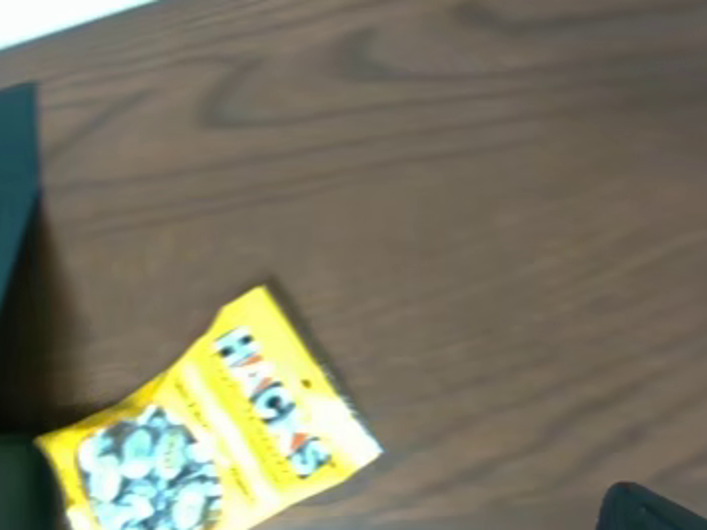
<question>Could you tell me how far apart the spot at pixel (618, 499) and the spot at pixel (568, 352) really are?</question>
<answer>26.8 cm</answer>
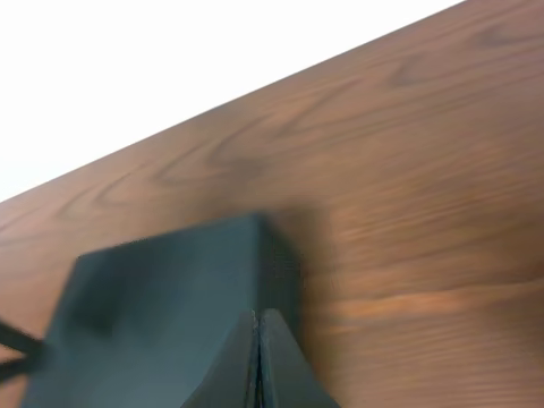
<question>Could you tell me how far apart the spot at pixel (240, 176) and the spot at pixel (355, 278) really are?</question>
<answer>19.4 cm</answer>
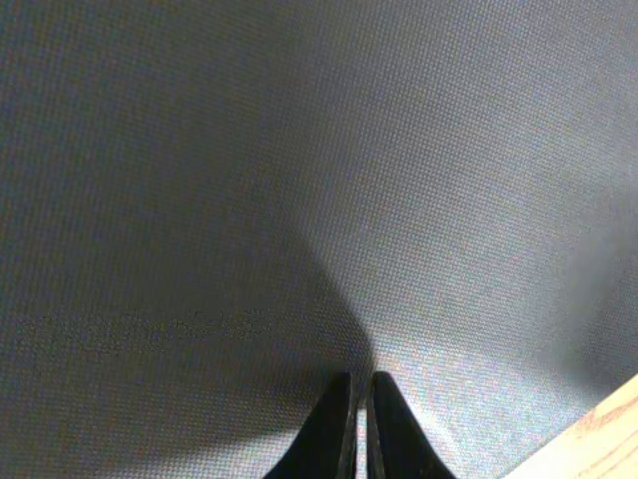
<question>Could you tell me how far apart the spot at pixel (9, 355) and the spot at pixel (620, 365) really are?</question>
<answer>14.5 cm</answer>
